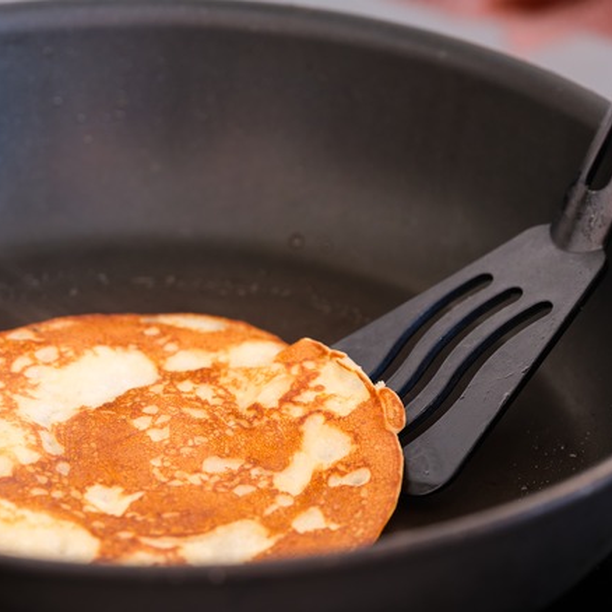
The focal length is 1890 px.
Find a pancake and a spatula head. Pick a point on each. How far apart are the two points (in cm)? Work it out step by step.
Pancake: at (134, 445), depth: about 47.4 cm
Spatula head: at (471, 345), depth: about 49.4 cm
Difference in the image plane: about 9.0 cm
Depth difference = 49.4 - 47.4 = 2.0 cm
Total distance = sqrt(difference in the image plane^2 + depth difference^2) = sqrt(9.0^2 + 2.0^2) = 9.2 cm
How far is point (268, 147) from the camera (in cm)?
58.7
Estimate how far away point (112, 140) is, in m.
0.586
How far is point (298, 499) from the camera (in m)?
0.458
